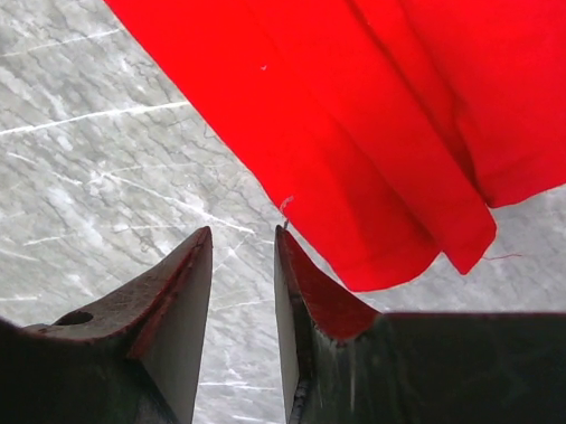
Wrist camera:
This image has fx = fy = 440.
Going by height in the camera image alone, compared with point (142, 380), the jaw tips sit higher.
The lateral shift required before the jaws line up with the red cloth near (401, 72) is 69 mm to the right.
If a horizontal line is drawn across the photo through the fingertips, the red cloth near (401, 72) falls above it.
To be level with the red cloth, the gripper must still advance 85 mm.
